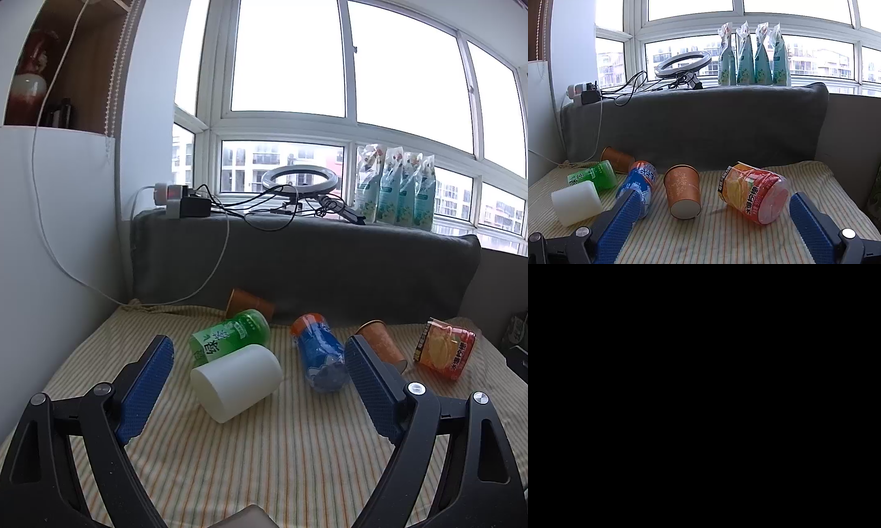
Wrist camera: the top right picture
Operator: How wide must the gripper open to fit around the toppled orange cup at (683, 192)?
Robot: Somewhere near 5.9 centimeters.
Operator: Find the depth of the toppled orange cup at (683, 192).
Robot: The toppled orange cup at (683, 192) sits about 30.8 centimeters away.
